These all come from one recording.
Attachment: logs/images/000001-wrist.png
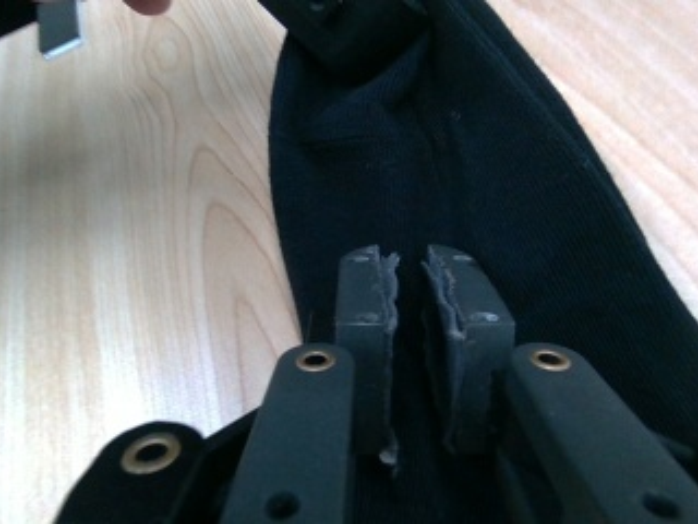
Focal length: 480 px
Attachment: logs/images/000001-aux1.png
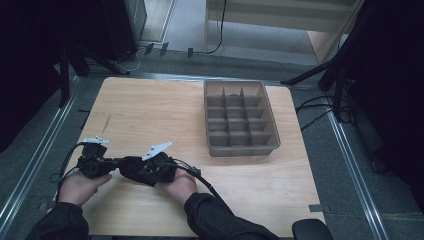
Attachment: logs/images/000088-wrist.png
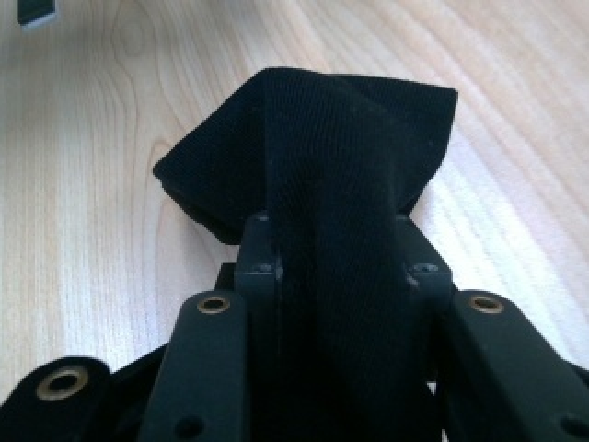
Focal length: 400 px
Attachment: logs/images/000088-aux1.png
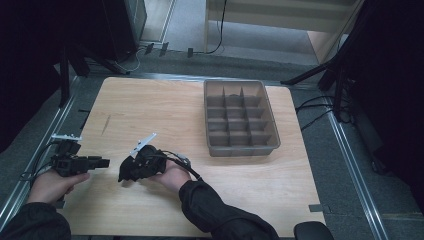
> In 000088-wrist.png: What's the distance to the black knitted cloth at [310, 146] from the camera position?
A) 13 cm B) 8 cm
B
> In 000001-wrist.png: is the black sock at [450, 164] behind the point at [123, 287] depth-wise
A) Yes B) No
B
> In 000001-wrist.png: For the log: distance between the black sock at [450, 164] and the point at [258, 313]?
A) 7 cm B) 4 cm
A
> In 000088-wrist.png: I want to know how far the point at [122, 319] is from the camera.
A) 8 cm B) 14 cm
B
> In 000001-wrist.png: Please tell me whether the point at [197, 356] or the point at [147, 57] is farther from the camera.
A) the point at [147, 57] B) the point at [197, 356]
A
